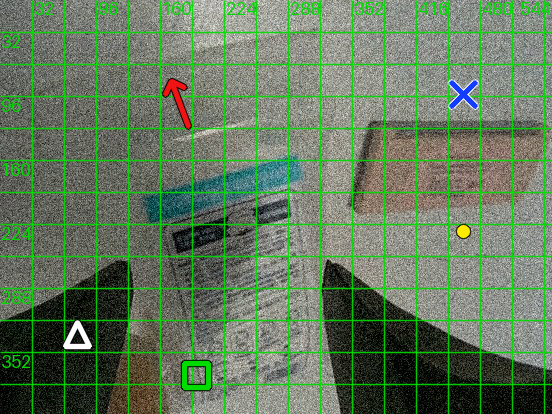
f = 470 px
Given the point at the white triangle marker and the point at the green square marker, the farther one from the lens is the point at the green square marker.
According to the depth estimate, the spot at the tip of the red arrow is 17.6 centimetres from the camera.
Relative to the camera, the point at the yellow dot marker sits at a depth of 28.4 centimetres.
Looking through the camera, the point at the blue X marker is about 23.0 centimetres away.
